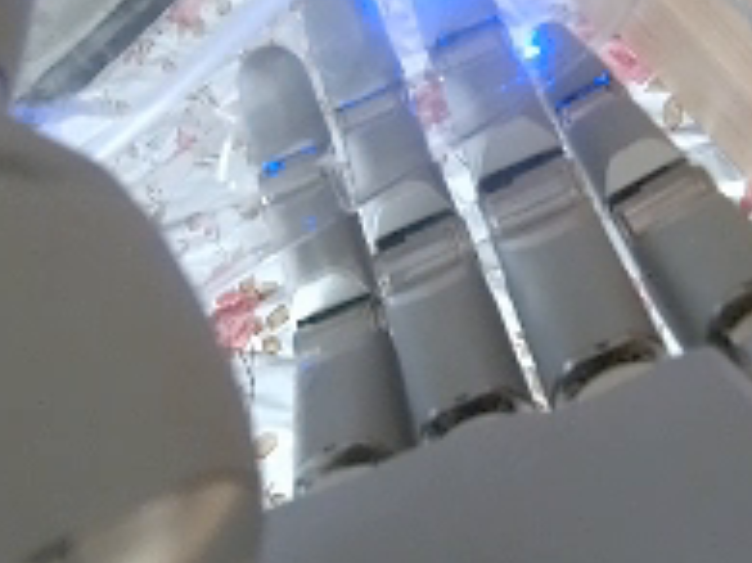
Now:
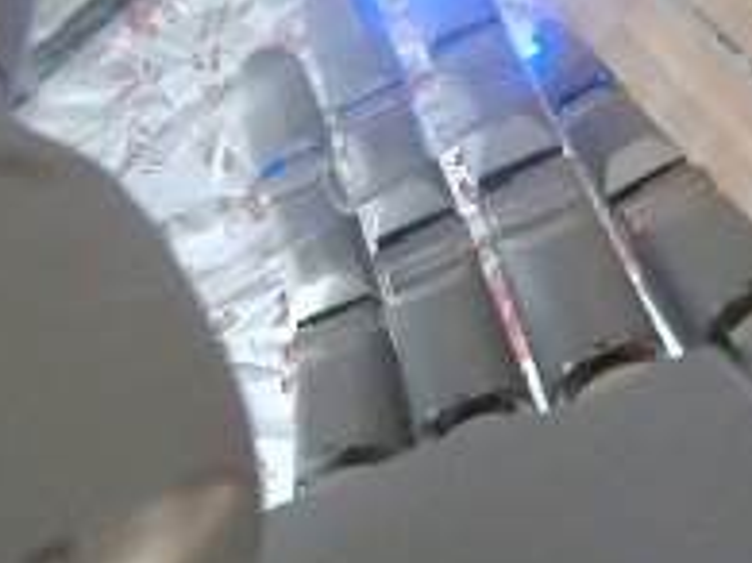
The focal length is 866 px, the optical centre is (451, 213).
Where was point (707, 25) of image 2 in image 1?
out of view
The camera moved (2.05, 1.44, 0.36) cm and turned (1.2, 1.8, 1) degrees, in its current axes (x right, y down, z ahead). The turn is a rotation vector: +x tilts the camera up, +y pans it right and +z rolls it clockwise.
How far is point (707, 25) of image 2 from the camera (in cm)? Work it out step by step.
Same point in image 1: out of view, so can't triangulate
Depth by eye ≈ 33.8 cm
